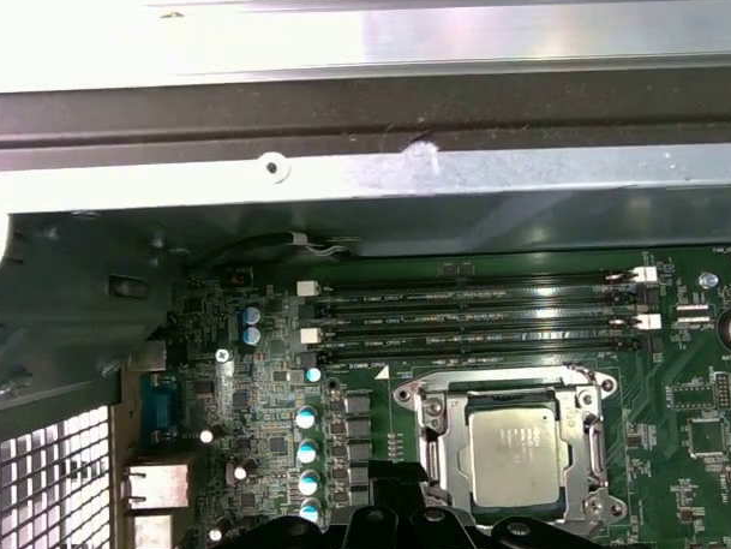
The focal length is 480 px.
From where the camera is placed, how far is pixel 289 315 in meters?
0.22

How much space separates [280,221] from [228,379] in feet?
0.32

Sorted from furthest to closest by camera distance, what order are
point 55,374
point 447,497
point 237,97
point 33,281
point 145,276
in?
point 447,497 > point 145,276 > point 55,374 > point 33,281 > point 237,97

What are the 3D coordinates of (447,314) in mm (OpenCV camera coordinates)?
(37, 18, 219)

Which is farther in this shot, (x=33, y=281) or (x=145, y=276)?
(x=145, y=276)

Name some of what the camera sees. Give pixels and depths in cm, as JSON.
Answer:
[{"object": "cover", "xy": [454, 457], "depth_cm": 20.8}]

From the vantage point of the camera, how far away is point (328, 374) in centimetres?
21.7

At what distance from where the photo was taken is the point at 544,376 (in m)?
0.22

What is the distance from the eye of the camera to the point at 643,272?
0.21 m

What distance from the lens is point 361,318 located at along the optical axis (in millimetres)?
217

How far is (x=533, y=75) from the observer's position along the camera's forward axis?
0.07 metres

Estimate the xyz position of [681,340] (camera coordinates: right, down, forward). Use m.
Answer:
(0.148, 0.031, 0.222)

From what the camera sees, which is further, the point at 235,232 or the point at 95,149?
the point at 235,232

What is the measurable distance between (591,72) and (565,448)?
18.2 centimetres

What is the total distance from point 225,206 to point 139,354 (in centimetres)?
14.1

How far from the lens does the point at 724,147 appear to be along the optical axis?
75 mm

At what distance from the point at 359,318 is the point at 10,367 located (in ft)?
0.45

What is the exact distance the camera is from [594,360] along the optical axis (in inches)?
8.65
